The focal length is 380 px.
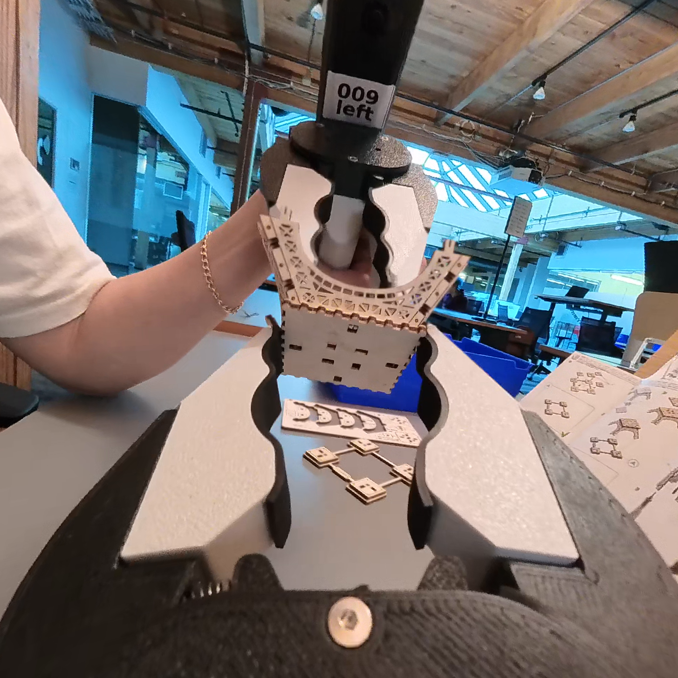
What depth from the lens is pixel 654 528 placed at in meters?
0.286

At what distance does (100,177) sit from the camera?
203.75 inches

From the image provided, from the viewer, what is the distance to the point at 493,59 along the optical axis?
3.947m

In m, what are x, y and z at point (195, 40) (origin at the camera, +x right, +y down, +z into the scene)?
(-1.676, -3.473, 4.656)

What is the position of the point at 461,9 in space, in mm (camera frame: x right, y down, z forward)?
(1111, -2980, 3568)

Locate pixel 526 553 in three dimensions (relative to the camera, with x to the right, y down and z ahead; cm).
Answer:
(3.1, 3.5, 5.9)

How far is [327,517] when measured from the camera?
0.262 m

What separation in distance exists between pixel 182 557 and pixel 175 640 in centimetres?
1.5

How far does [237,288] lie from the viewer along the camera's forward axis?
0.319 m

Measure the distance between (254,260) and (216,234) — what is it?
3.9cm

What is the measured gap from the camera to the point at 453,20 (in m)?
3.702

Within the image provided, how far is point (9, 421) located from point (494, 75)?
190.16 inches

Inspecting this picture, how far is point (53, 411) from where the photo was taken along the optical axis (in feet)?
1.104

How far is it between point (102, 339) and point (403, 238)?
28.5 centimetres

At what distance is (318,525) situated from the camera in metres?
0.252

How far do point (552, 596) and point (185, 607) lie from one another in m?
0.053

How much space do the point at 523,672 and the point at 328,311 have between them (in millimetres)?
94

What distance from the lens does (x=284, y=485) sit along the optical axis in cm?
7.3
